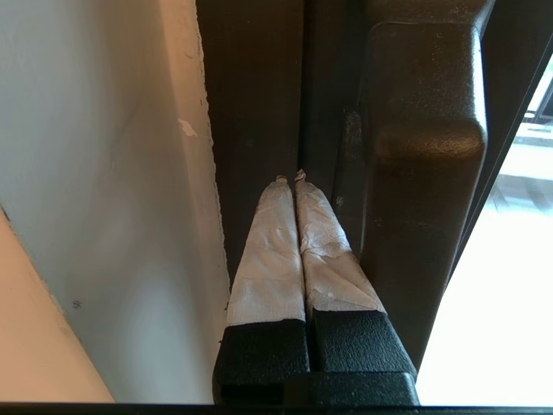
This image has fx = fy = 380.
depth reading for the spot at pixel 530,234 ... 1.5m
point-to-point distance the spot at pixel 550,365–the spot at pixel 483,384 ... 0.2m
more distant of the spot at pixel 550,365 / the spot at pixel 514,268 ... the spot at pixel 514,268
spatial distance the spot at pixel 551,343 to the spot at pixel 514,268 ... 0.3m
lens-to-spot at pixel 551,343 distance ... 1.2m
